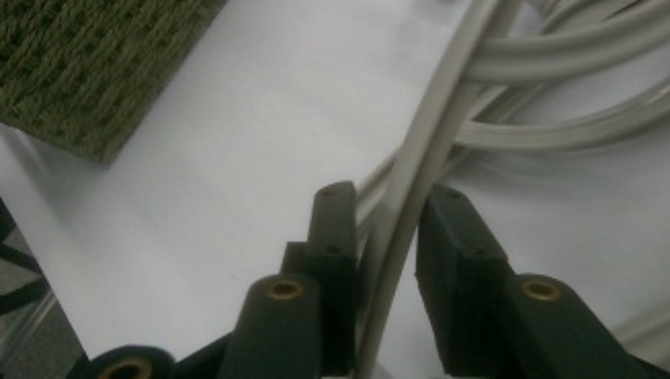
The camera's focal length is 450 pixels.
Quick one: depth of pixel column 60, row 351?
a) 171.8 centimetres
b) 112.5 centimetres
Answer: b) 112.5 centimetres
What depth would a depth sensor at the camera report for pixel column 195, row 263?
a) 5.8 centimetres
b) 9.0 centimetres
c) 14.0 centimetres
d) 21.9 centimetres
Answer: d) 21.9 centimetres
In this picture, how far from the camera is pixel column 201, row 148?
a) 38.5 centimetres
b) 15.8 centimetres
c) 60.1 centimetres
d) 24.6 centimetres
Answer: d) 24.6 centimetres
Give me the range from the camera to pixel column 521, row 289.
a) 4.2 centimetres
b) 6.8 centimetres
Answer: b) 6.8 centimetres
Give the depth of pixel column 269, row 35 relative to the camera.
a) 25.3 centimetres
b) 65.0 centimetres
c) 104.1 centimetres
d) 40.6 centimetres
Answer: a) 25.3 centimetres
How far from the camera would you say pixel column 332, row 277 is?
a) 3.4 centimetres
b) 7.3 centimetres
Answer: b) 7.3 centimetres
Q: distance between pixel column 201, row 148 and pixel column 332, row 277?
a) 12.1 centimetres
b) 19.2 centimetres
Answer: b) 19.2 centimetres
